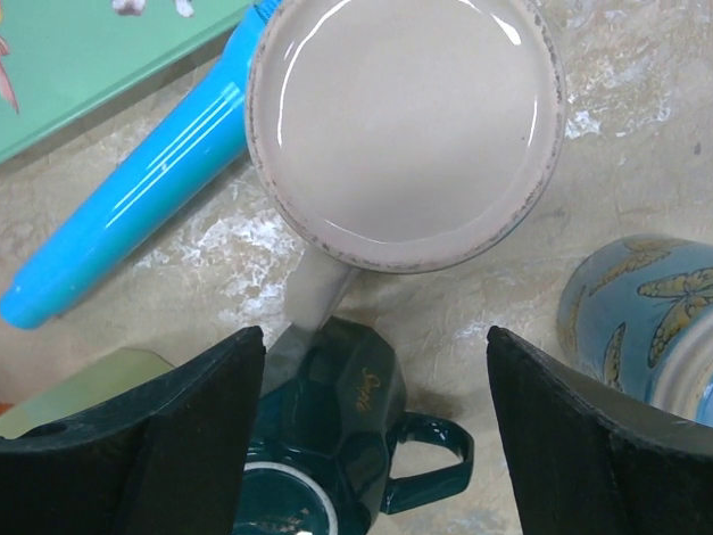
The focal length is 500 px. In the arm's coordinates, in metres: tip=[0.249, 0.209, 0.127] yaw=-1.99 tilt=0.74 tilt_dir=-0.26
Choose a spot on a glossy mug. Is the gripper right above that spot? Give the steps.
Glossy mug: pixel (702, 324)
Spot straight below the gripper: (404, 311)
Offset right in the picture: about 0.096 m
Offset up in the picture: about 0.014 m, after correcting for the viewing angle (in raw pixels, the point is below the landing spot)
Picture right, in the arm's axes = (cos(yaw), sin(yaw)) = (cos(-1.99), sin(-1.99)) = (-0.407, -0.913)
Picture up, in the arm's axes = (-sin(yaw), cos(yaw)) = (0.913, -0.407)
Move = offset right * picture right + offset up * picture up = 0.096 * (-0.407, -0.913) + 0.014 * (0.913, -0.407) = (-0.026, -0.093) m
Target = tip + move = (0.249, 0.209) + (-0.026, -0.093) = (0.223, 0.116) m
Distance to move = sqrt((-0.026)^2 + (-0.093)^2) = 0.097 m
Lined up (within 0.02 m)? 0.097 >= 0.02, so no
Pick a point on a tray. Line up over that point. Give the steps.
Tray: pixel (83, 50)
Spot straight below the gripper: (404, 311)
Offset right in the picture: about -0.162 m
Offset up in the picture: about 0.133 m
Picture right, in the arm's axes = (cos(yaw), sin(yaw)) = (cos(-1.99), sin(-1.99)) = (-0.407, -0.913)
Picture up, in the arm's axes = (-sin(yaw), cos(yaw)) = (0.913, -0.407)
Move = offset right * picture right + offset up * picture up = -0.162 * (-0.407, -0.913) + 0.133 * (0.913, -0.407) = (0.187, 0.094) m
Target = tip + move = (0.249, 0.209) + (0.187, 0.094) = (0.436, 0.303) m
Distance to move = sqrt(0.187^2 + 0.094^2) = 0.209 m
Already lined up (within 0.02 m)? 0.209 >= 0.02, so no
